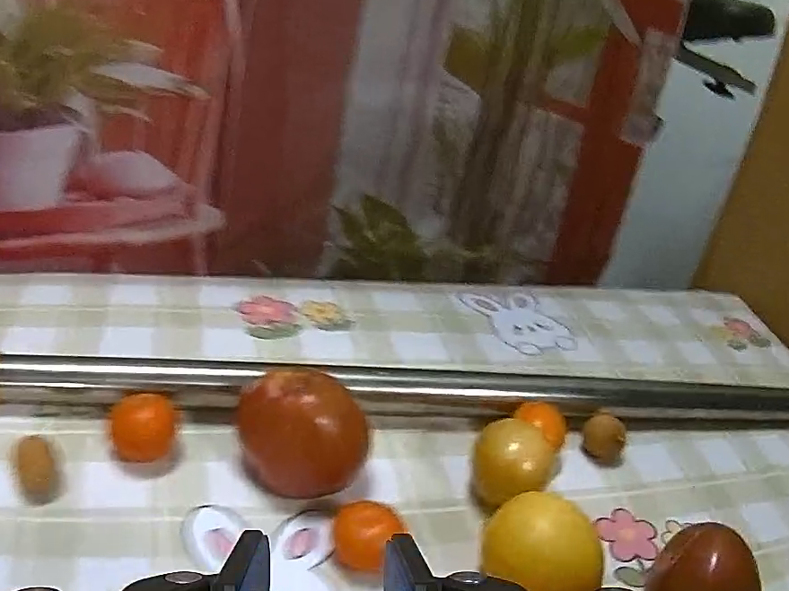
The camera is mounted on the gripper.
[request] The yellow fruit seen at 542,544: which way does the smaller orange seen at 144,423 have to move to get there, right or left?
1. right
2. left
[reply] 1
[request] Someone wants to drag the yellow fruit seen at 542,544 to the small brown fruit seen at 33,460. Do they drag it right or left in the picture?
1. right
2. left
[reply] 2
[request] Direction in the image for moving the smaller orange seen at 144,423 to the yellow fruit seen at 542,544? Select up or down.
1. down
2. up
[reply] 1
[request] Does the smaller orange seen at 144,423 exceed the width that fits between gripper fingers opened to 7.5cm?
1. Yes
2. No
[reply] 2
